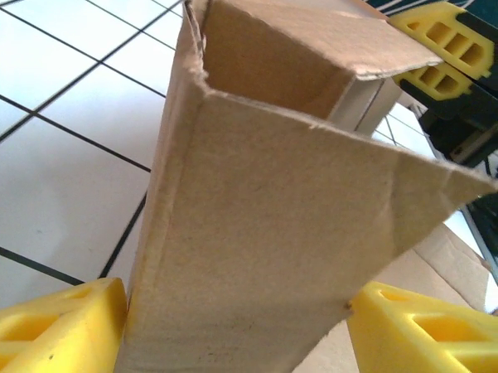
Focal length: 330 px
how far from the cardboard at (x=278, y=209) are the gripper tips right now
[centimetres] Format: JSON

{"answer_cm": 4.2}

